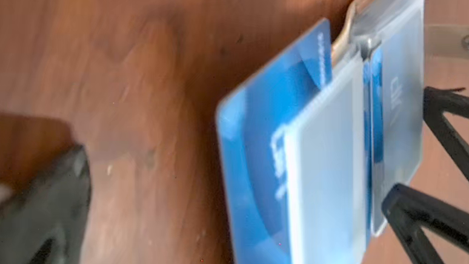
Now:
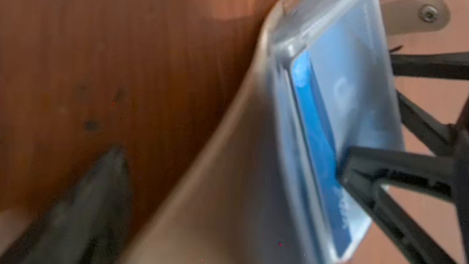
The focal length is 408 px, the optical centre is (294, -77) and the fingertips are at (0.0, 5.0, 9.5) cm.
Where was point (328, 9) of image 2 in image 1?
[393, 17]
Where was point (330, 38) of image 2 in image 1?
[394, 42]
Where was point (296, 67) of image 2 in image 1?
[373, 58]
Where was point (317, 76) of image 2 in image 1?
[383, 70]
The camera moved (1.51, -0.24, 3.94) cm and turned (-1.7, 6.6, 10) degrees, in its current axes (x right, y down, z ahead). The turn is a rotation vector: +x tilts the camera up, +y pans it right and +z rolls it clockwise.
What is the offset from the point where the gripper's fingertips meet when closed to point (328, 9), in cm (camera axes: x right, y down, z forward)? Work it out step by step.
Match in image 1: (393, 17)
Lens distortion: small, but non-square pixels can throw off triangulation
Estimated depth ≈ 16.1 cm
Right of the camera ≈ 1.4 cm
Down from the camera ≈ 3.2 cm
From the fingertips = (right, down, depth) - fingertips = (1.4, 3.2, 16.1) - (0.0, 5.0, 9.5) = (1.4, -1.8, 6.6) cm
Would the fingertips close on that exact spot? no
